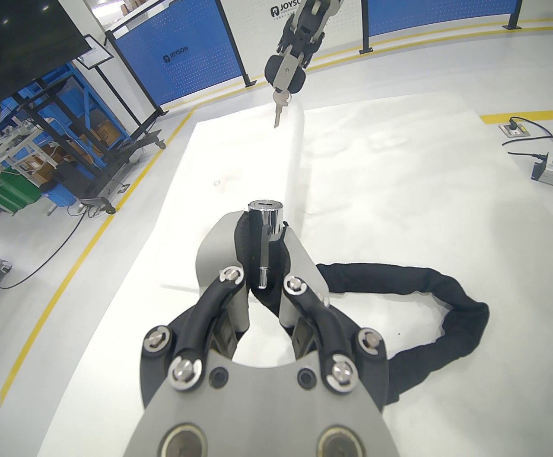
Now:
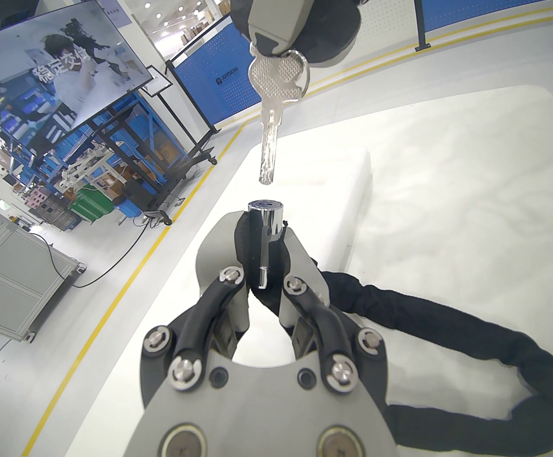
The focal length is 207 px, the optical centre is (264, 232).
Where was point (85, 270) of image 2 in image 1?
[11, 269]
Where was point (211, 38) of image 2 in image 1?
[157, 13]
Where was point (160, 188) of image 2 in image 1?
[98, 173]
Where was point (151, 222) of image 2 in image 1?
[90, 211]
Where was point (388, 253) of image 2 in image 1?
[341, 219]
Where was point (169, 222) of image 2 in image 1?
[112, 211]
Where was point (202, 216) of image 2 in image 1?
[152, 204]
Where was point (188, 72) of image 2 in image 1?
[130, 45]
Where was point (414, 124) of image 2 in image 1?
[358, 119]
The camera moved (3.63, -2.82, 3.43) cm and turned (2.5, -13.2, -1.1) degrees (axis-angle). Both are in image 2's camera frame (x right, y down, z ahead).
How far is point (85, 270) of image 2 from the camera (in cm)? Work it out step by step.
Same point in image 1: (11, 269)
Lens distortion: too large to triangulate
Estimated depth ≈ 227.4 cm
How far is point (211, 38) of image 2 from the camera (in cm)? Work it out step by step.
Same point in image 1: (157, 13)
Lens distortion: too large to triangulate
Estimated depth ≈ 238.3 cm
